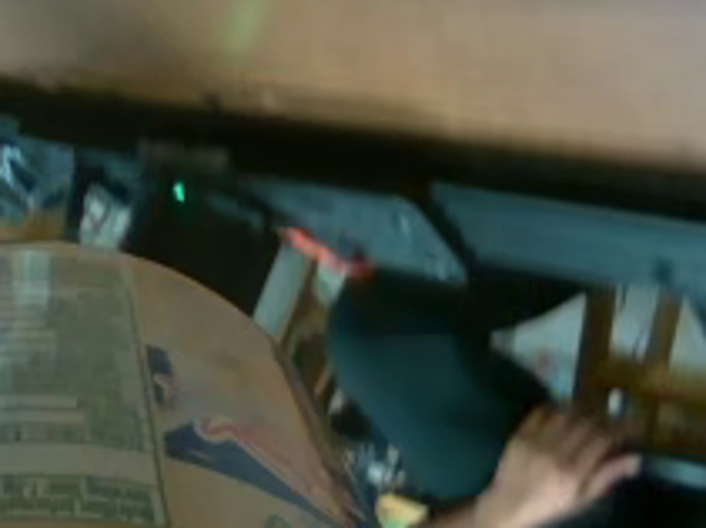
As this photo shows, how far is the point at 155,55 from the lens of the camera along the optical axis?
40.6 cm

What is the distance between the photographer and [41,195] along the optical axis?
0.515 m

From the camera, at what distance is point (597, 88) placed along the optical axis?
0.325 m

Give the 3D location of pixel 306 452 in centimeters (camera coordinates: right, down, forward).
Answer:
(-0.4, 1.5, 8.9)

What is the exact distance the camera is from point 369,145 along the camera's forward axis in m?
0.413

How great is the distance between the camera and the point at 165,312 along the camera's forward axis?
9.6 cm

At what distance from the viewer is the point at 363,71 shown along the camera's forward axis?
362mm

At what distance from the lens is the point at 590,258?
0.395 m

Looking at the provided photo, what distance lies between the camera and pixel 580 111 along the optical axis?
0.341m

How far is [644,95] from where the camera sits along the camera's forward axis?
0.321 meters
